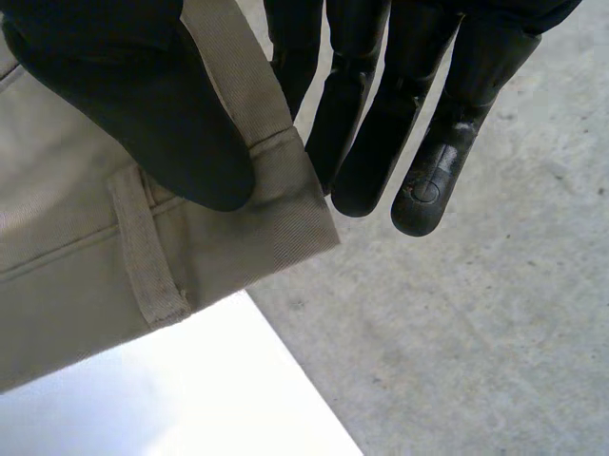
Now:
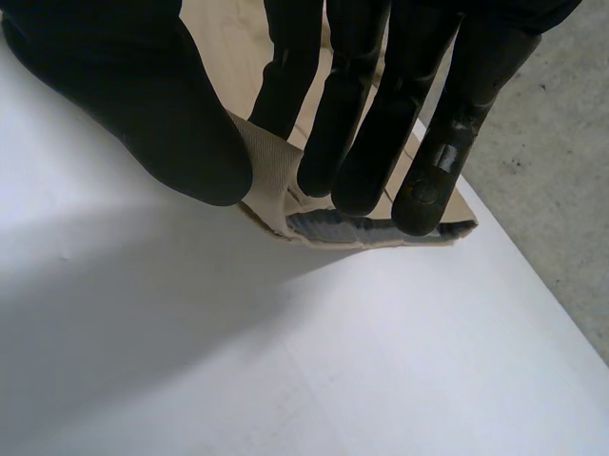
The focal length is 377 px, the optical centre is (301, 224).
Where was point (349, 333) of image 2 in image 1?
out of view
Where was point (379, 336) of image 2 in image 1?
out of view
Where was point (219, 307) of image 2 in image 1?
out of view
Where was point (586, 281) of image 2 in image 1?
[354, 398]
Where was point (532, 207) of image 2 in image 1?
[312, 337]
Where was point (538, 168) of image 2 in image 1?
[313, 305]
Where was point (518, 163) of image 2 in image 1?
[299, 301]
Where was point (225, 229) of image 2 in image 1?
out of view
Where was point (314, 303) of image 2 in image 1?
out of view
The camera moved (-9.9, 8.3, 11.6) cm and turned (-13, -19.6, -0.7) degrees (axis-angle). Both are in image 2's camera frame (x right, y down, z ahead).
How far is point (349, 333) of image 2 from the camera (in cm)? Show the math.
Match in image 1: out of view, so can't triangulate
Depth by eye ≈ 23.3 cm
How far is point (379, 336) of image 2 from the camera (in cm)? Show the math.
Match in image 1: out of view, so can't triangulate
Depth by eye ≈ 25.0 cm
